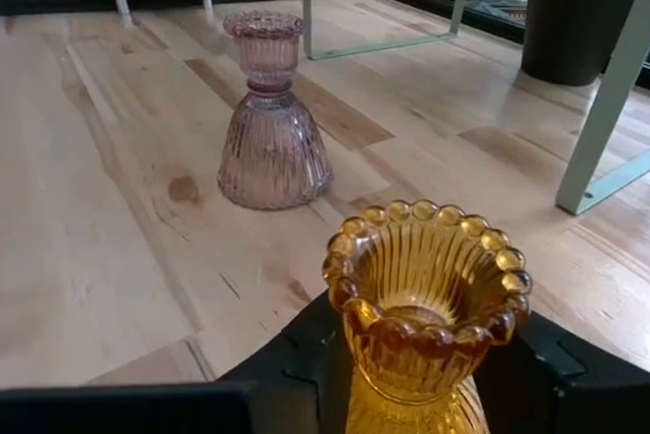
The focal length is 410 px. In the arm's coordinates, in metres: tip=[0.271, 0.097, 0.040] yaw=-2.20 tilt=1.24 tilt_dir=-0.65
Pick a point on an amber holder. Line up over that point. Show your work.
Amber holder: at (425, 307)
Going straight down, the gripper lands at: (414, 297)
Gap right in the picture ~ 0.002 m
Gap up in the picture ~ -0.005 m
Picture right, in the arm's axes = (cos(yaw), sin(yaw)) = (cos(-2.20), sin(-2.20)) = (-0.589, -0.808)
Picture up, in the arm's axes = (-sin(yaw), cos(yaw)) = (0.808, -0.589)
Move = gap right * picture right + gap up * picture up = 0.002 * (-0.589, -0.808) + (-0.005) * (0.808, -0.589) = (-0.005, 0.001) m
Target = tip + move = (0.271, 0.097) + (-0.005, 0.001) = (0.266, 0.098) m
Length of the move = sqrt((-0.005)**2 + 0.001**2) = 0.005 m
Lined up already (within 0.02 m)? 0.005 < 0.02, so yes
